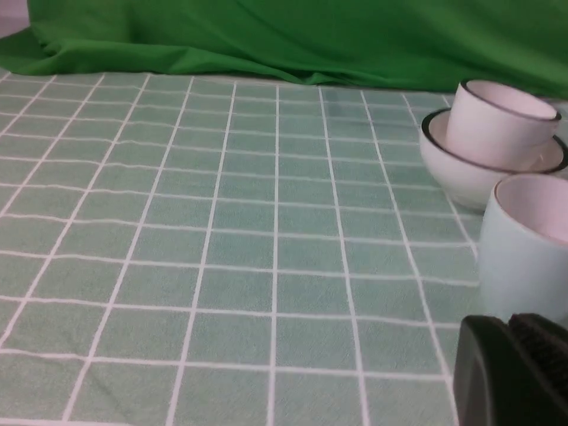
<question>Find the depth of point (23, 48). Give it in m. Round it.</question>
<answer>0.60 m</answer>
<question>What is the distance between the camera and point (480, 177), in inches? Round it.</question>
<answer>15 in</answer>
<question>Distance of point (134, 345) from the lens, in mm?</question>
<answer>284 mm</answer>
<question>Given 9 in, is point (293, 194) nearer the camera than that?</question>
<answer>No</answer>
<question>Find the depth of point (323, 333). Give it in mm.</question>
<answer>303 mm</answer>
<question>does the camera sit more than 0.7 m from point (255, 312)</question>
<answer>No</answer>
